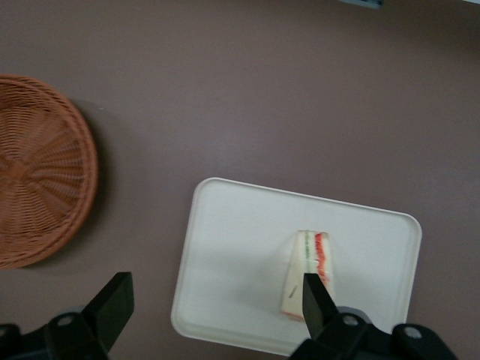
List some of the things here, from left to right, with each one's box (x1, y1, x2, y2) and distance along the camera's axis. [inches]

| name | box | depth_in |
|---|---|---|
| brown wicker basket | [0, 74, 98, 268] | 18.6 |
| white rectangular tray | [171, 178, 422, 355] | 19.0 |

